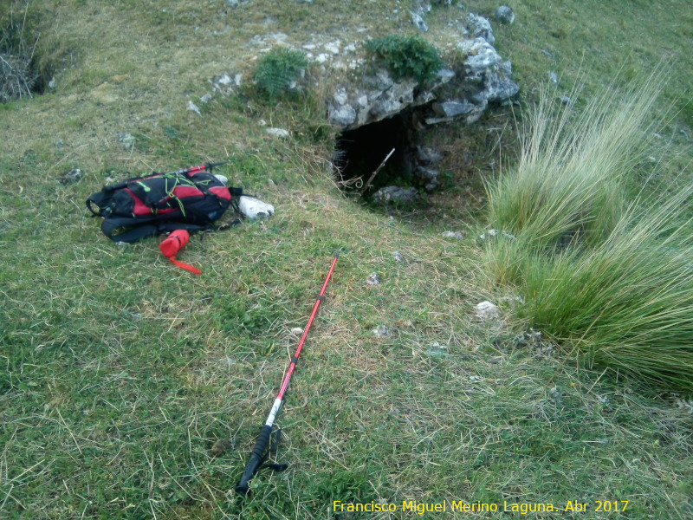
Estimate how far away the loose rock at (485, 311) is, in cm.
333.2
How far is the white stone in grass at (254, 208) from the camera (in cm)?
395.4
